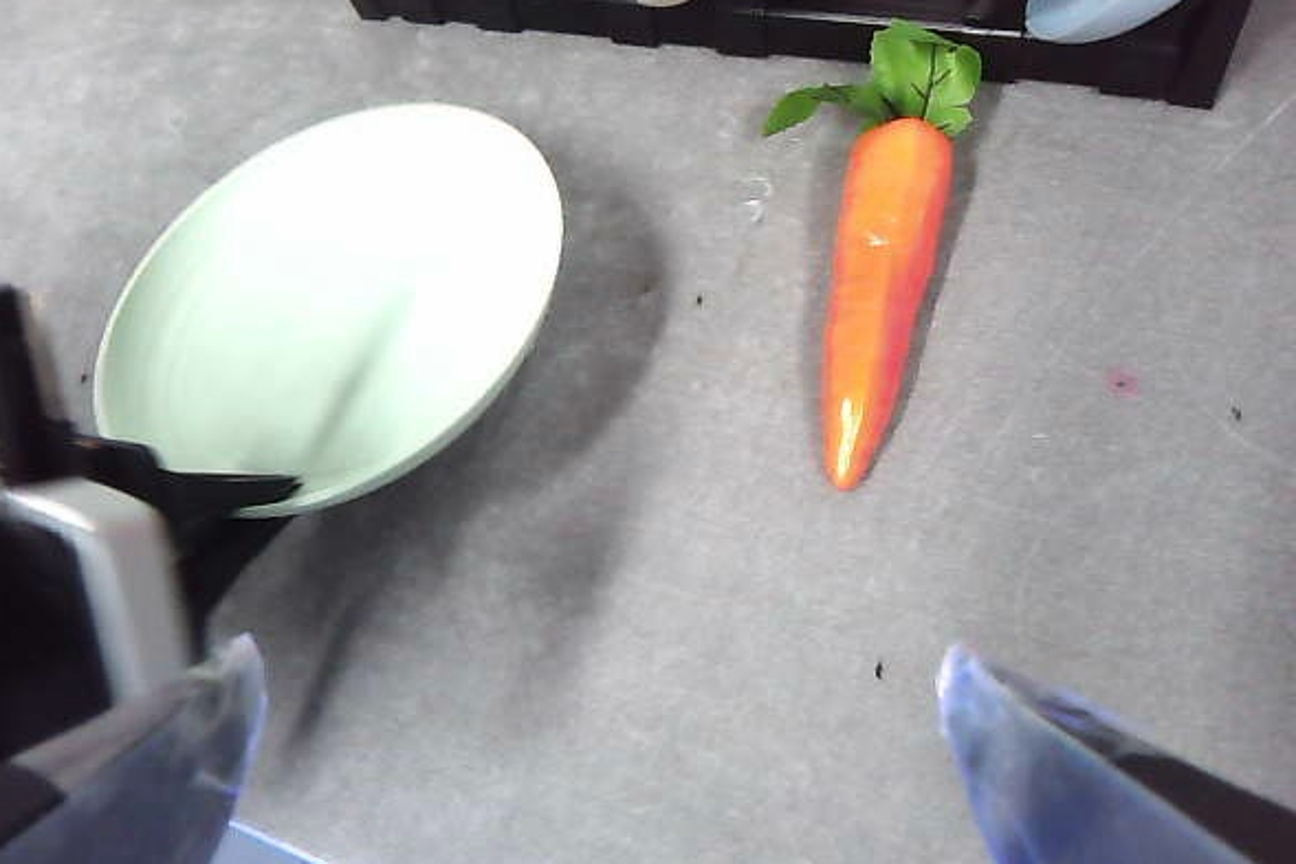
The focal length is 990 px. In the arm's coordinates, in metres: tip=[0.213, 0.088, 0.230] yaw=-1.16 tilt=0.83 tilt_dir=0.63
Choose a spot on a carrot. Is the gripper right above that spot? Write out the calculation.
Carrot: at (879, 289)
Spot straight below the gripper: (754, 836)
Gap right in the image ≈ 0.057 m
Gap up in the image ≈ 0.178 m
Image right, in the arm's axes = (cos(yaw), sin(yaw)) = (cos(-1.16), sin(-1.16)) = (0.399, -0.917)
Image up, in the arm's axes = (-sin(yaw), cos(yaw)) = (0.917, 0.399)
Move = gap right × image right + gap up × image up = 0.057 × (0.399, -0.917) + 0.178 × (0.917, 0.399) = (0.186, 0.019) m
Target = tip + move = (0.213, 0.088) + (0.186, 0.019) = (0.399, 0.107) m
Distance to move = √(0.186² + 0.019²) = 0.187 m
Lined up (within 0.02 m)? 0.187 ≥ 0.02, so no
